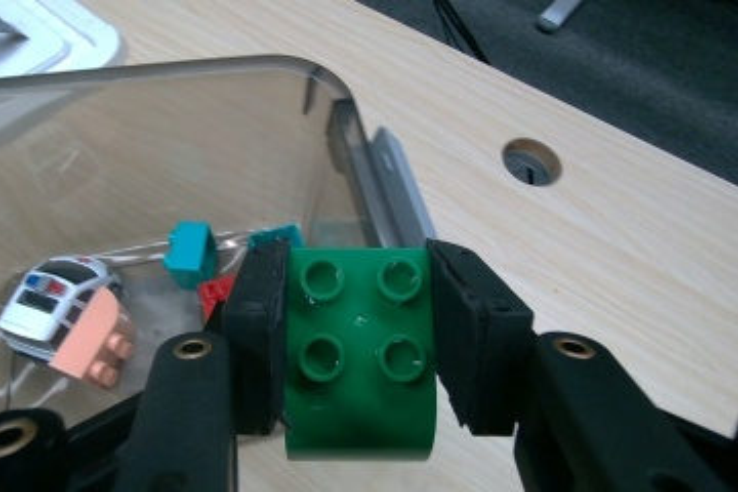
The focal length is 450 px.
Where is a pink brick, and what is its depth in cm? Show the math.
Location: (95, 345)
Edges: (78, 378), (122, 307)
Span in the image = √((122 - 78)² + (378 - 307)²) = 84 px
Real span ≈ 4.1 cm
Distance = focal length × real span / span in the image = 450 × 4.1 / 84 = 22.0 cm
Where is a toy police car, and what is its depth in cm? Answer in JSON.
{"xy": [50, 298], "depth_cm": 23.5}
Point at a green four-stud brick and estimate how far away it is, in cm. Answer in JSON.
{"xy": [357, 349], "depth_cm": 9.0}
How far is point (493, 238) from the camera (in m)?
0.325
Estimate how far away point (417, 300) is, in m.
0.094
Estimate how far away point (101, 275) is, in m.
0.259
